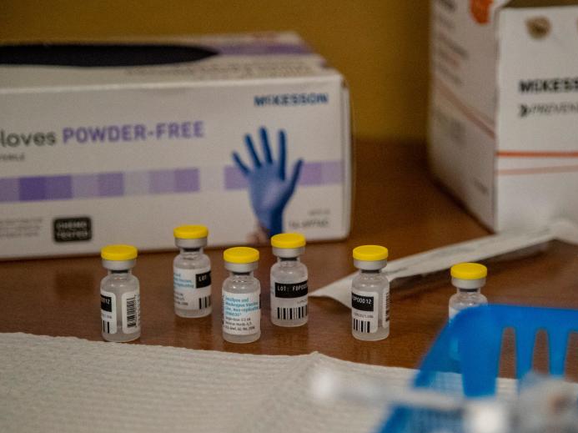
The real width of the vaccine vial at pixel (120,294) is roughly 1.5 centimeters.
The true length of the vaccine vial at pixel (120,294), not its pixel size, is 3.7 centimeters.
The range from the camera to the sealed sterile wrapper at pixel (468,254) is 69.9 centimeters.
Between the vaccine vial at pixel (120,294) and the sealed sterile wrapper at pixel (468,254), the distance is 15.1 centimeters.
